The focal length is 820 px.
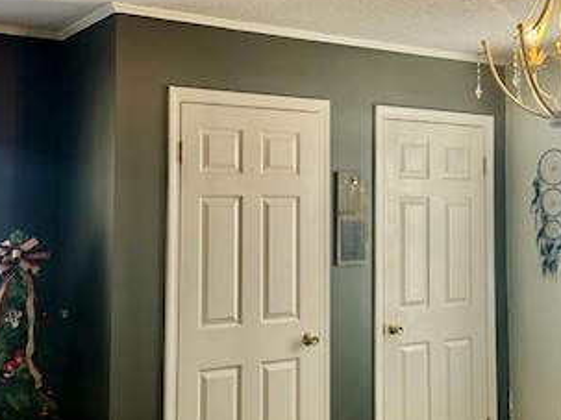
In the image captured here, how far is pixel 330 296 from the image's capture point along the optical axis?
418 cm

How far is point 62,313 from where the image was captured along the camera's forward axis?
4089 mm

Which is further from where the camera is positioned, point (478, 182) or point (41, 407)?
point (478, 182)

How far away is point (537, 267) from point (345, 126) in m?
1.46

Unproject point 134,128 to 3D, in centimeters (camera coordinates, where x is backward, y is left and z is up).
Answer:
(-364, 65, 36)

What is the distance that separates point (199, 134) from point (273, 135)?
0.40 metres

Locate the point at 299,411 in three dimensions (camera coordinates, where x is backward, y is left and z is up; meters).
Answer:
(-4.08, -0.09, -0.99)

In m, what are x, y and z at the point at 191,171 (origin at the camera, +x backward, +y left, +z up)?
(-3.77, 0.41, 0.18)

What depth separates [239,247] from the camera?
12.8ft

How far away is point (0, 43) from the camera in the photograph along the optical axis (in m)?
4.06

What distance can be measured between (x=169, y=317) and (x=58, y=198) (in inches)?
37.5

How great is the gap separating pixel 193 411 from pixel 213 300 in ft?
1.66

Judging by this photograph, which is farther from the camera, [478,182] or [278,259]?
[478,182]

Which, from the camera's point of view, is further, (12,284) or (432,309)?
(432,309)

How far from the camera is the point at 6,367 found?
12.0ft

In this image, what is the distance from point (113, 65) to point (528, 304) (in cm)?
275

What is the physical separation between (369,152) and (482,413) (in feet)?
5.53

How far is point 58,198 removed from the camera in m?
4.18

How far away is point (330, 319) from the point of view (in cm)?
417

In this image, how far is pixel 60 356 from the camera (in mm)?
4040

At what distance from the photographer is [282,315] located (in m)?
4.03
